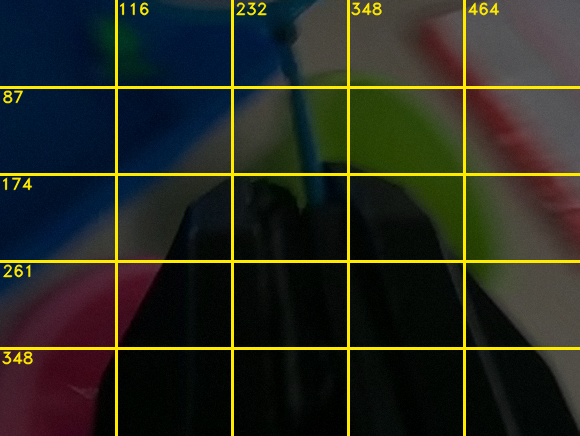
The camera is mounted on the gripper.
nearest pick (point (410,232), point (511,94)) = point (410,232)
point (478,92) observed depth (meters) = 0.57
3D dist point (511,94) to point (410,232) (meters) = 0.55
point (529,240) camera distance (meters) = 0.54
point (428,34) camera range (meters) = 0.57
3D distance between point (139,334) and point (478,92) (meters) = 0.53
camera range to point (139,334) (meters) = 0.07
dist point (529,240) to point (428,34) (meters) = 0.16
